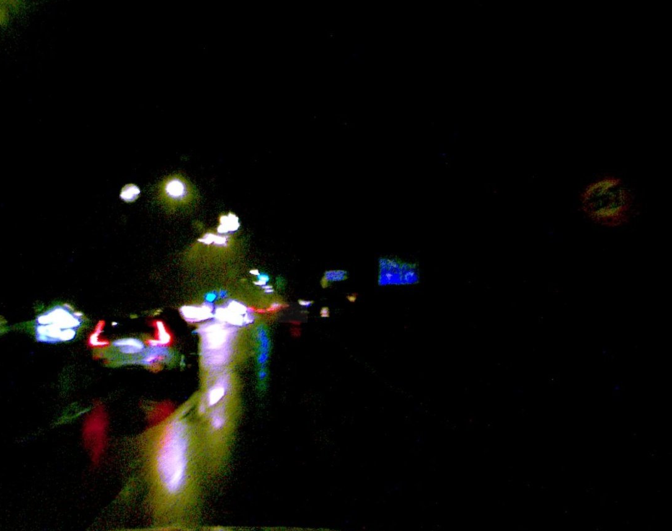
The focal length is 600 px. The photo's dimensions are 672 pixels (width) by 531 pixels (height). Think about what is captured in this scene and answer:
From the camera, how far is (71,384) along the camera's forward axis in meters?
10.5

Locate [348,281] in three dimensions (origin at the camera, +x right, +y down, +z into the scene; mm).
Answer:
(684, 1915, 69691)

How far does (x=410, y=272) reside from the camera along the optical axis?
1887 cm

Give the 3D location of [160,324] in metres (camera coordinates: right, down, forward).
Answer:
(-3.36, 1.09, 10.90)

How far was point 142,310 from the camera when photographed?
37.6ft

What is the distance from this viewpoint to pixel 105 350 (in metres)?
10.5

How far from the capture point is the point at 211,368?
14129 millimetres

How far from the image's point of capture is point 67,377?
11750 millimetres

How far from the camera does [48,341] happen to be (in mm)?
20773

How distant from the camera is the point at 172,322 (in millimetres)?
10746

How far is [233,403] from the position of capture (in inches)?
361

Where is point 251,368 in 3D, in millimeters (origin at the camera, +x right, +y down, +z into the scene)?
(-2175, 2515, 14698)
